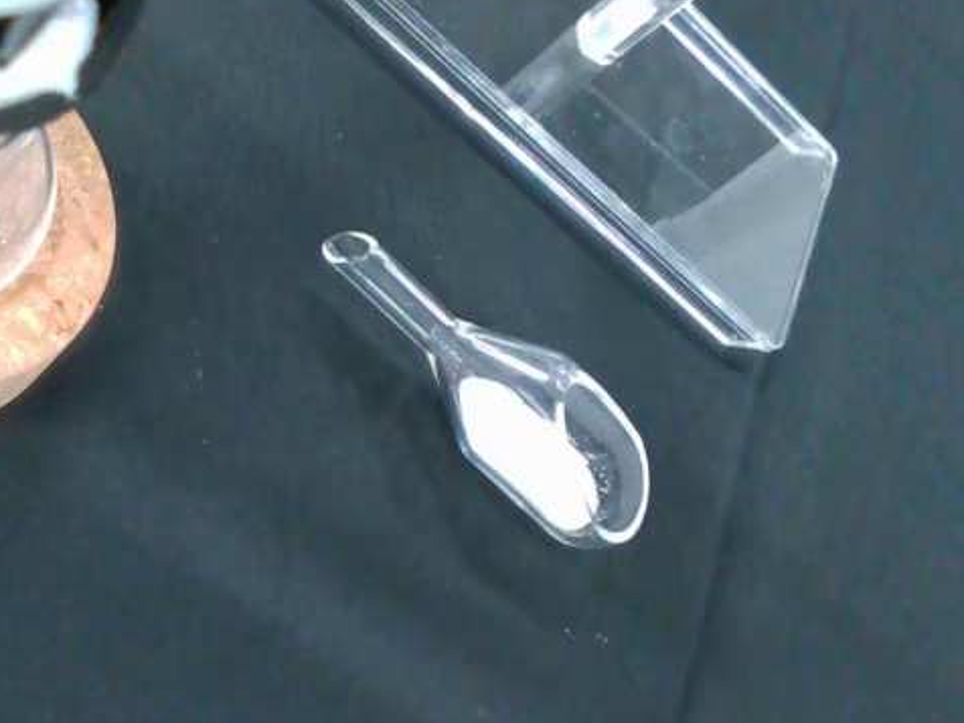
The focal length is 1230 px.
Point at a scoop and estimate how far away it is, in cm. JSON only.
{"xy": [539, 424], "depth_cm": 31.5}
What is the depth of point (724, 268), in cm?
38.4
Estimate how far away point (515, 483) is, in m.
0.316
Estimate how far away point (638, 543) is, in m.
0.339
